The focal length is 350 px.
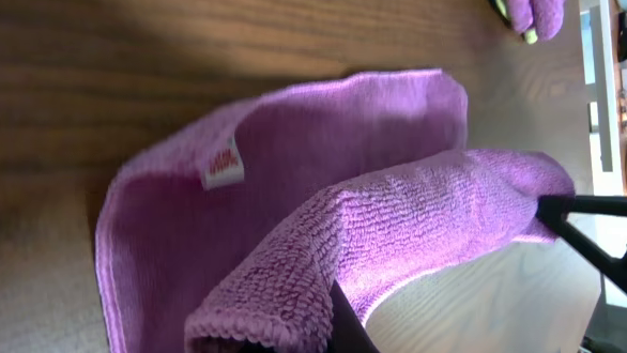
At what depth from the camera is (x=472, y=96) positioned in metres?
0.341

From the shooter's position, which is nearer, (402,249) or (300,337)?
(300,337)

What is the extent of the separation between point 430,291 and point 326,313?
23.7 cm

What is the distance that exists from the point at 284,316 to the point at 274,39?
149mm

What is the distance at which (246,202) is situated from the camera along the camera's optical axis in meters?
0.164

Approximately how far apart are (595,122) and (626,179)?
18.8 cm

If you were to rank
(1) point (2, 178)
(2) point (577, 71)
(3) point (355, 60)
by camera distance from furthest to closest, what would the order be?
(2) point (577, 71), (3) point (355, 60), (1) point (2, 178)

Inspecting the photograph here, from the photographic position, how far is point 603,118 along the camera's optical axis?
95.4 cm

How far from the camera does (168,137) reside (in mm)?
142

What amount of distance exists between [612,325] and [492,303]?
133.70 inches

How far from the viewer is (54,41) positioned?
4.55 inches

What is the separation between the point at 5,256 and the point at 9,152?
0.033 metres

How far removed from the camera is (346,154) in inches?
8.23

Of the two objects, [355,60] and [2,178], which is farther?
[355,60]

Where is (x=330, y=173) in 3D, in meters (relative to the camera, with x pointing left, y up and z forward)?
(-0.009, 0.002, 0.200)

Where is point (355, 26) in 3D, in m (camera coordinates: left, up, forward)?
(-0.027, 0.098, 0.224)

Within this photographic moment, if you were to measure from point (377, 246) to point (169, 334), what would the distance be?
9.0 cm

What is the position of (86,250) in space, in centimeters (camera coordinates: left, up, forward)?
(8.1, -2.7, 12.2)

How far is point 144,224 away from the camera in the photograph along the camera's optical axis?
0.133 metres

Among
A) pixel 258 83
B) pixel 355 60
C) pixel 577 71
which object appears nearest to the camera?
pixel 258 83

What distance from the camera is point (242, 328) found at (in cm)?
6.4

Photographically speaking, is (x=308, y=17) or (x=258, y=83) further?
(x=308, y=17)

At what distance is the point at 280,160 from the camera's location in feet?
0.583
